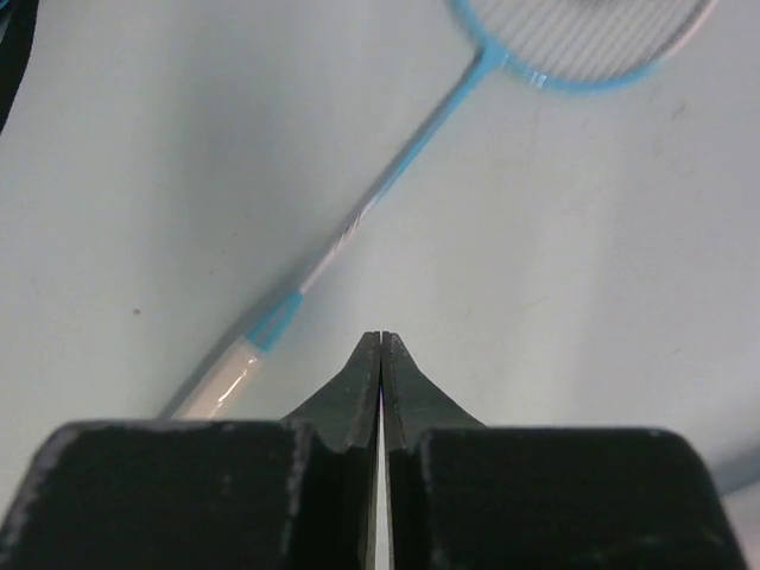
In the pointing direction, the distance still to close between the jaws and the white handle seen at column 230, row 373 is 0.074 meters.
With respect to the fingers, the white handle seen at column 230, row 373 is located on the left.
